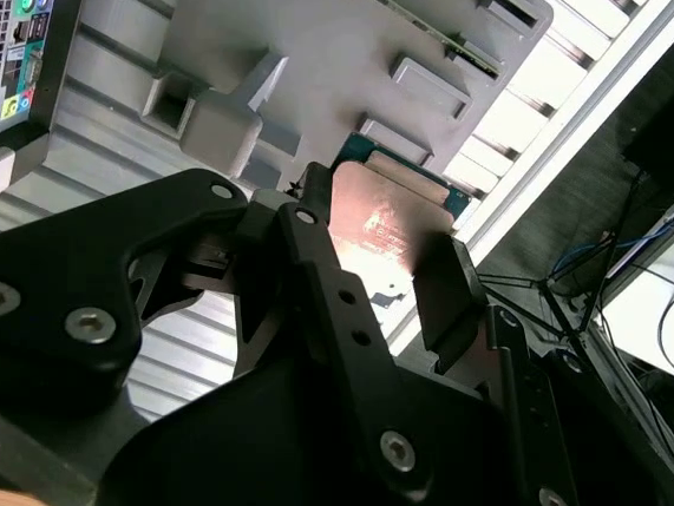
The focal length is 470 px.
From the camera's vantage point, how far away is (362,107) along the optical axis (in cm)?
33.5

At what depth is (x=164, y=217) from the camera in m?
0.090

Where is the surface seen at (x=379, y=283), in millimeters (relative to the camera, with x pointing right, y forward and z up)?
(15, 162, -11)

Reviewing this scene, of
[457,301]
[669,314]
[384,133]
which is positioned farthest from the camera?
[669,314]

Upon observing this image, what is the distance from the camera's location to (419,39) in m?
0.309

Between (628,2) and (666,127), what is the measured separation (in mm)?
1009

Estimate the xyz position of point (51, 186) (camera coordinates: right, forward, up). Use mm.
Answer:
(-231, 382, 54)

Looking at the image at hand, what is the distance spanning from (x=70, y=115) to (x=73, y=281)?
342 mm

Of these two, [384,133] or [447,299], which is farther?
[384,133]

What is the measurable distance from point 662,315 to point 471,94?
4.449ft

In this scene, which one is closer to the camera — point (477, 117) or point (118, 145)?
point (477, 117)

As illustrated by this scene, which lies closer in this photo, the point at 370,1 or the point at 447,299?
the point at 447,299

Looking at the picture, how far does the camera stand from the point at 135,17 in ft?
1.028

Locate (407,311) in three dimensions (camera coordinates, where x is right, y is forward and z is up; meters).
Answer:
(0.067, 0.444, -0.056)

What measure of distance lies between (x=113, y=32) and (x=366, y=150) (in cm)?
26.9

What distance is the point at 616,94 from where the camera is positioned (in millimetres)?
331

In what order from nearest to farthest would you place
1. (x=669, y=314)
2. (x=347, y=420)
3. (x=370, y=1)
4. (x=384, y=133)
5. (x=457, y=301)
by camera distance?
(x=347, y=420) < (x=457, y=301) < (x=370, y=1) < (x=384, y=133) < (x=669, y=314)

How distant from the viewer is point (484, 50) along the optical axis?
0.311 meters

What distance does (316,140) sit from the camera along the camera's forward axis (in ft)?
1.146

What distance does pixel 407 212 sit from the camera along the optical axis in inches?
5.80

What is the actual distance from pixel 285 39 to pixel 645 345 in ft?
5.008

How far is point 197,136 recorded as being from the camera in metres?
0.206

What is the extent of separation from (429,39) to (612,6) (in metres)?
0.122
